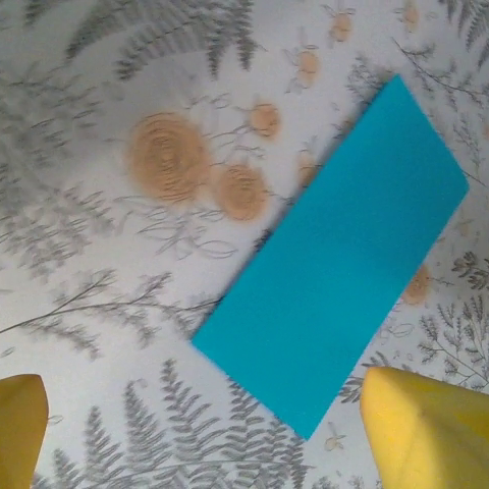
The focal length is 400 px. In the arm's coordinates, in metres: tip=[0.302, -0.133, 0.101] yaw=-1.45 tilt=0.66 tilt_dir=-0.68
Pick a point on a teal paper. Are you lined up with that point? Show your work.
Teal paper: pixel (292, 326)
Where the gripper would land if it went straight down: (104, 325)
Offset right in the picture ≈ 0.101 m
Offset up in the picture ≈ -0.011 m
Picture right, in the arm's axes = (cos(yaw), sin(yaw)) = (cos(-1.45), sin(-1.45)) = (0.121, -0.993)
Picture up, in the arm's axes = (-sin(yaw), cos(yaw)) = (0.993, 0.121)
Move = offset right · picture right + offset up · picture up = 0.101 · (0.121, -0.993) + (-0.011) · (0.993, 0.121) = (0.001, -0.102) m
New position = tip + move = (0.302, -0.133) + (0.001, -0.102) = (0.303, -0.235) m
Distance to move = √(0.001² + (-0.102)²) = 0.102 m
Lined up (within 0.02 m)? 0.102 ≥ 0.02, so no
